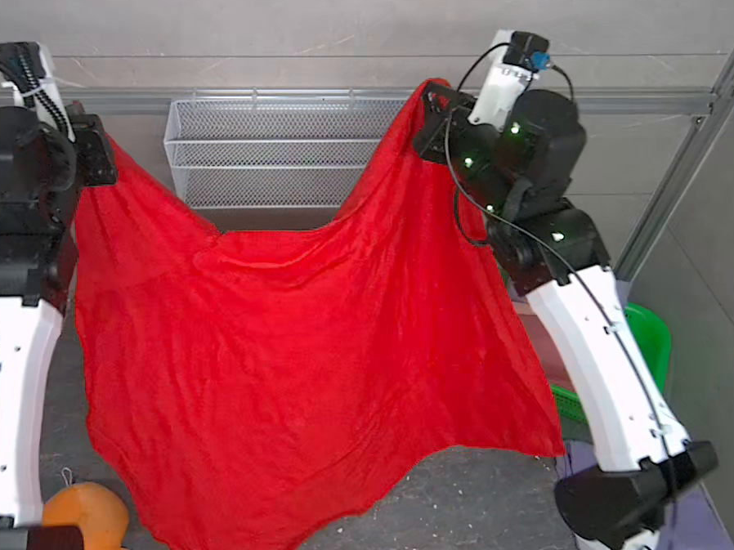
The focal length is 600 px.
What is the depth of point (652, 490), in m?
0.50
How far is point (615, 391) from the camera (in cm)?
51.9
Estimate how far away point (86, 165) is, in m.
0.61
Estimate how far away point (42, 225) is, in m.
0.52
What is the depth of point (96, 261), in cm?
72.9
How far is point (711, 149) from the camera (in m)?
0.98
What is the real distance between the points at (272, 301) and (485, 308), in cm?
25.6
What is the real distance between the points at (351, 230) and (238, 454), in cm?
32.1
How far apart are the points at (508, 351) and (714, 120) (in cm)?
58.7
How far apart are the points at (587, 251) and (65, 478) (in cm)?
77.7
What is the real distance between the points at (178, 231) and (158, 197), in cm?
5.6
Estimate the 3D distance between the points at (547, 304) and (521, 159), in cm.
13.2
